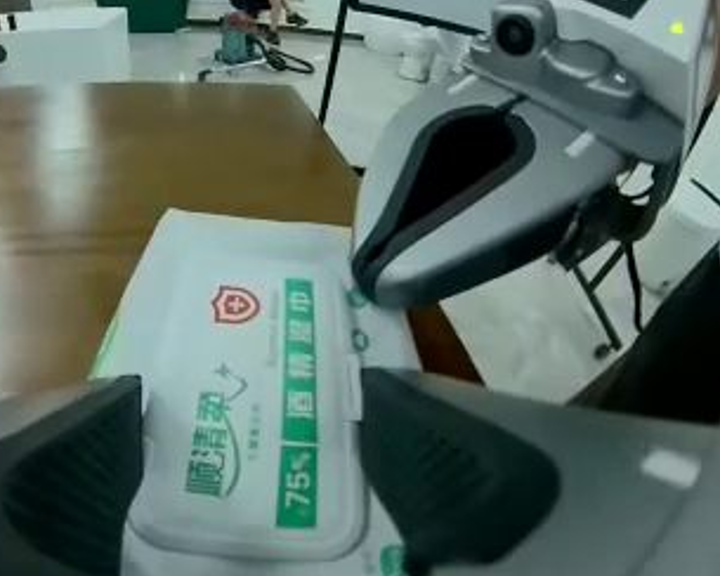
In this image, the depth of the spot at pixel 433,275 is roughly 0.123 metres.
In this image, the depth of the spot at pixel 390,286 is roughly 0.126 metres.
In this image, the depth of the spot at pixel 22,55 is roughly 0.963 metres.
In this image, the depth of the spot at pixel 515,291 is roughly 1.378 metres.
In this image, the depth of the spot at pixel 411,437 is roughly 0.084 metres.
In this image, the depth of the spot at pixel 161,149 is roughly 0.255 metres.
The spot at pixel 161,149 and the spot at pixel 433,275 sit about 0.256 metres from each other.
